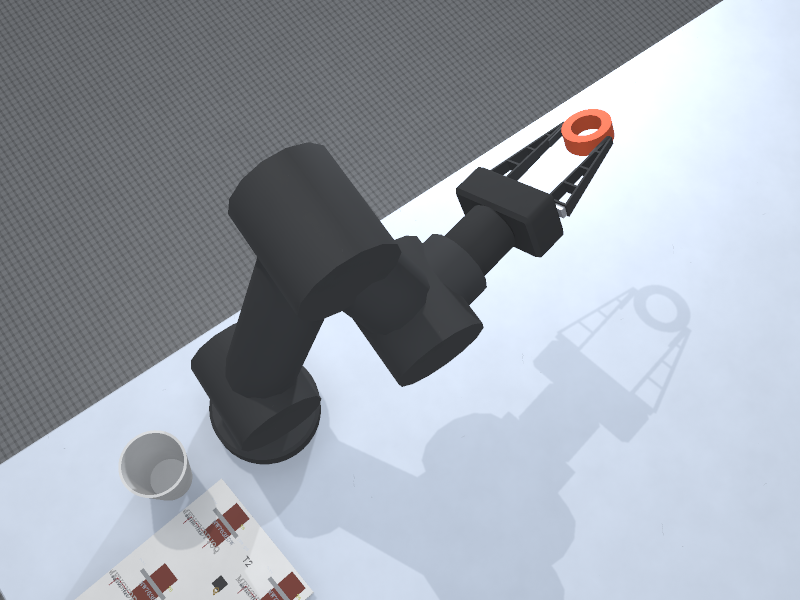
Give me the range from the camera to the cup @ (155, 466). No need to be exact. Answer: Close to 102 cm.
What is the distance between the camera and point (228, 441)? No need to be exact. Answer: It's 101 cm away.
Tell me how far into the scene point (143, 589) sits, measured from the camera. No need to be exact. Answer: The depth is 97 cm.
